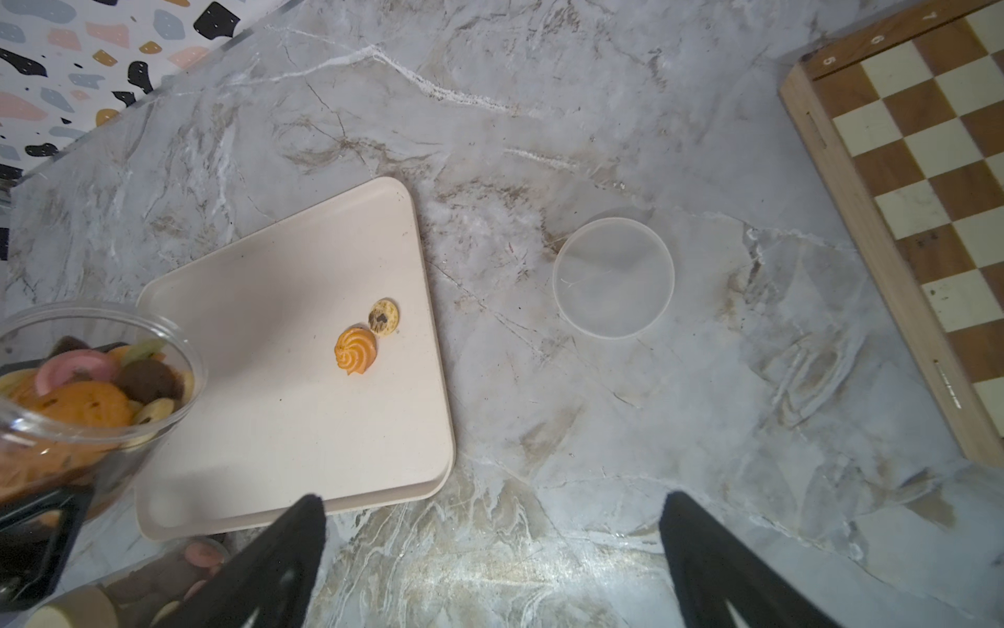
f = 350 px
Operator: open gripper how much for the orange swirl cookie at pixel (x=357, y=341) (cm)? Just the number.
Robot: 4.0
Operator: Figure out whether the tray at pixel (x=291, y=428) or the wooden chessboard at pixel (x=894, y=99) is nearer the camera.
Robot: wooden chessboard
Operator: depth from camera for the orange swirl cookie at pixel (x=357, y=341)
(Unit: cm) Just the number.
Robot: 31.9
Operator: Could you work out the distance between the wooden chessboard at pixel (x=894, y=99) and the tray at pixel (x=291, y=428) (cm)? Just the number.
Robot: 50.1
